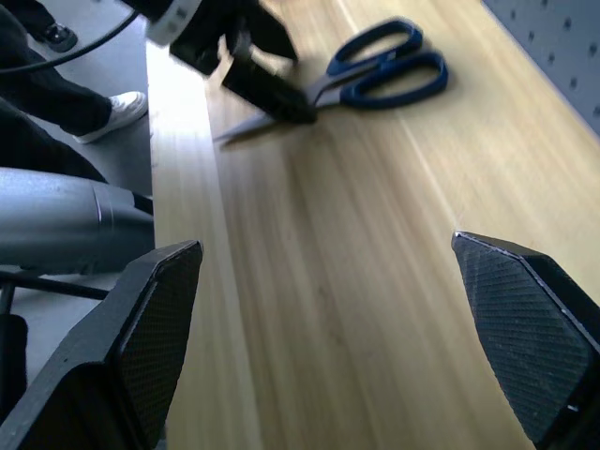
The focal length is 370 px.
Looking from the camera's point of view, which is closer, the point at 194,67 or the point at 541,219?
the point at 541,219

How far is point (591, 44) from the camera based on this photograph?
203mm

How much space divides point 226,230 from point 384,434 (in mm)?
151

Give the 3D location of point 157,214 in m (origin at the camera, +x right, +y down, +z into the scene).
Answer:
(-0.101, -0.007, 0.270)

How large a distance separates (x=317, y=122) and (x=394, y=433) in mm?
201

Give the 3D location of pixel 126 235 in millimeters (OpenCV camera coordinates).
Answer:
(-177, 12, 385)

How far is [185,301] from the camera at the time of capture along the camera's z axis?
0.283 ft

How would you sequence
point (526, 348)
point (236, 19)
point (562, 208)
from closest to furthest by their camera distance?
point (526, 348) → point (562, 208) → point (236, 19)

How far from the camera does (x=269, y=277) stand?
225 mm

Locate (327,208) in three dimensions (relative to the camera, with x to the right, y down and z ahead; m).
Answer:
(0.021, -0.010, 0.235)

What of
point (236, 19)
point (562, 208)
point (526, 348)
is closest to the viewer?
point (526, 348)

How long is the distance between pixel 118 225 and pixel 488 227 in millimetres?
335

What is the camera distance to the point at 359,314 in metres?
0.201

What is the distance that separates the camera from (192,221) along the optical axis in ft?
0.849

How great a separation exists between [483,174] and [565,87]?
7.9 centimetres

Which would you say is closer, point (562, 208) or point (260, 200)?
point (562, 208)

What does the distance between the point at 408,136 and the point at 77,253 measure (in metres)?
0.323

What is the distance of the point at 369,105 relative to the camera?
0.259 m

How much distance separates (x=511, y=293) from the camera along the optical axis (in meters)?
0.076

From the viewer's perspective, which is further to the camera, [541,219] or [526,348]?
[541,219]

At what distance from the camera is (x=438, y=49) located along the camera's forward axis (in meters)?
0.271

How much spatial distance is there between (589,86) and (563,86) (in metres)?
0.018

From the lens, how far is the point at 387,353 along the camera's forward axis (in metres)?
0.189
